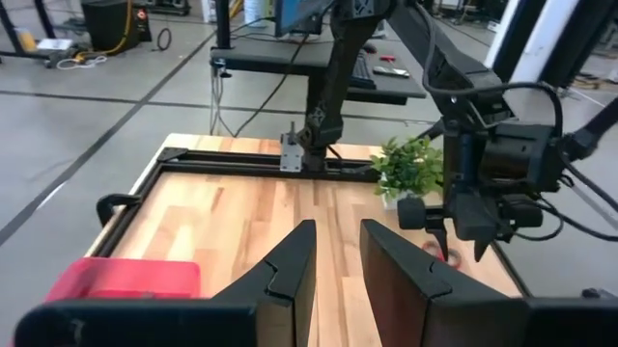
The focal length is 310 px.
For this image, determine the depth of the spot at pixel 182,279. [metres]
~0.48 meters
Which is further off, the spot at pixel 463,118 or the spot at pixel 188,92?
the spot at pixel 188,92
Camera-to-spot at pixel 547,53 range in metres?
~3.84 meters
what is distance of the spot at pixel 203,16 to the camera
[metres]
~6.16 meters
